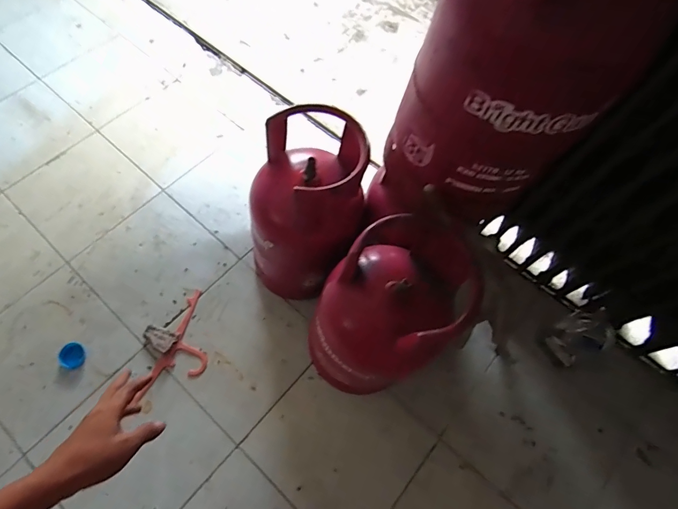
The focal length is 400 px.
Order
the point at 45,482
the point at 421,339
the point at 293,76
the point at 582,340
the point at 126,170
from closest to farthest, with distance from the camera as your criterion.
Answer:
the point at 45,482, the point at 421,339, the point at 582,340, the point at 126,170, the point at 293,76

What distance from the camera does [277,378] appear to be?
1.193 m

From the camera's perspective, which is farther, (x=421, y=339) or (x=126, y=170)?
(x=126, y=170)

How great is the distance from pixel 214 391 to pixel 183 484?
24.7 centimetres

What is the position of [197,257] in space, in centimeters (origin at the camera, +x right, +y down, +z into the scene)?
(-48.8, 1.2, 133.0)

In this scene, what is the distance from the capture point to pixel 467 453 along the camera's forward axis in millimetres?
1165

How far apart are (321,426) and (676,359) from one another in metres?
1.133

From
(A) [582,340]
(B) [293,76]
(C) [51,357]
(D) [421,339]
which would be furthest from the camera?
(B) [293,76]

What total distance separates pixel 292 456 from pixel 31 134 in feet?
5.041

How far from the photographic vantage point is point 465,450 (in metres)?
1.169

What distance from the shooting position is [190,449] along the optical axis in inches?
42.41

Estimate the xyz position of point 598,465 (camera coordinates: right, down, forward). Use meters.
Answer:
(0.719, 0.592, 1.216)

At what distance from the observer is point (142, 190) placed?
1414 mm

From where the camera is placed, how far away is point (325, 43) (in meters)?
1.974

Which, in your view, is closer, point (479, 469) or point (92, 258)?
point (479, 469)

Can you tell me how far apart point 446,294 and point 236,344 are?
65.3 centimetres

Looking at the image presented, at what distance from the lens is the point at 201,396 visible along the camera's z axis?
1.137m

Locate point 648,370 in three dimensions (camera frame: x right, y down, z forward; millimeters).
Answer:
(962, 368, 1385)

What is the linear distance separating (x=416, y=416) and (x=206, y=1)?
213.0 centimetres

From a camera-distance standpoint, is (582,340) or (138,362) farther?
(582,340)

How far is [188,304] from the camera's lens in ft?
4.096

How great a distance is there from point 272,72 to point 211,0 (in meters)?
0.621

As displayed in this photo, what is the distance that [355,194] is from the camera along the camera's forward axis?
983 mm
